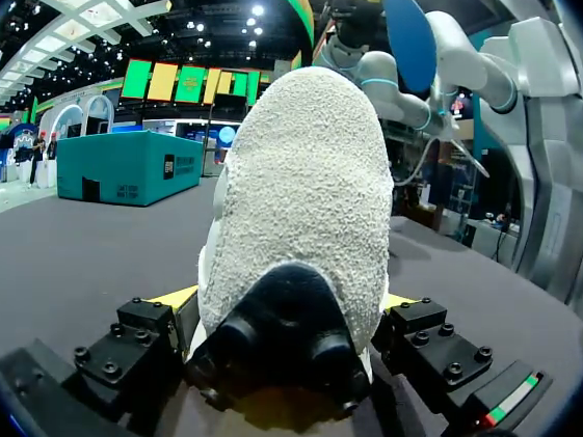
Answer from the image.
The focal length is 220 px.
Prompt: Taking depth into account, what's the distance between point (258, 304) and point (297, 299) (cm)?
Response: 1.1 centimetres

Prompt: Point (236, 281) is how far from the camera?
[A] 6.1 centimetres [B] 3.8 centimetres [C] 2.3 centimetres
Response: [A] 6.1 centimetres

Prompt: Which sits closer to the camera, point (325, 99) or point (154, 145), in this frame?
[A] point (154, 145) [B] point (325, 99)
Response: [B] point (325, 99)

Prompt: Need depth of point (297, 299) from the camera.
[A] 8.0 centimetres [B] 5.5 centimetres
Response: [B] 5.5 centimetres

Prompt: Which is further off, point (393, 140) or point (230, 296)?
[A] point (230, 296) [B] point (393, 140)
Response: [B] point (393, 140)

Prompt: What depth does the camera see point (258, 304) at?
[A] 23.3 centimetres [B] 11.3 centimetres [C] 5.5 centimetres [D] 2.7 centimetres
Response: [C] 5.5 centimetres

Prompt: For the log: distance between point (154, 145) and point (230, 296)?
[A] 152.5 centimetres [B] 78.0 centimetres [C] 39.9 centimetres [D] 298.1 centimetres
Response: [C] 39.9 centimetres

Prompt: Taking depth into account, what's the distance between point (236, 281) and point (393, 140)?
[A] 297.6 centimetres [B] 145.8 centimetres [C] 71.5 centimetres
Response: [A] 297.6 centimetres

